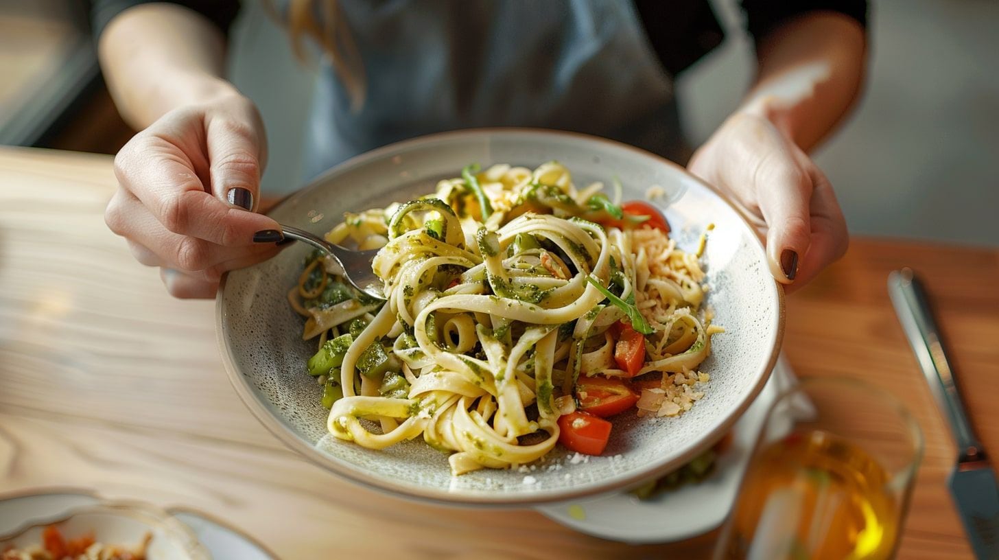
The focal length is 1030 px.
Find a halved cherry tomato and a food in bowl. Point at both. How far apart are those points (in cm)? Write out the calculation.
Halved cherry tomato: at (639, 212), depth ~ 54.1 cm
Food in bowl: at (506, 318), depth ~ 46.0 cm
Gap across the image ~ 8.8 cm
Depth gap = 54.1 - 46.0 = 8.1 cm
Straight-line distance = sqrt(gap across the image**2 + depth gap**2) = sqrt(8.8**2 + 8.1**2) = 12.0 cm
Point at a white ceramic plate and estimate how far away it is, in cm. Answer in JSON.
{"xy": [413, 461], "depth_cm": 43.5}
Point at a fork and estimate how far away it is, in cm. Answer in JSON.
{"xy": [339, 255], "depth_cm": 49.8}
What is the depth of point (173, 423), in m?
0.546
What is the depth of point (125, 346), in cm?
59.0
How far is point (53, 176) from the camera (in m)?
0.706
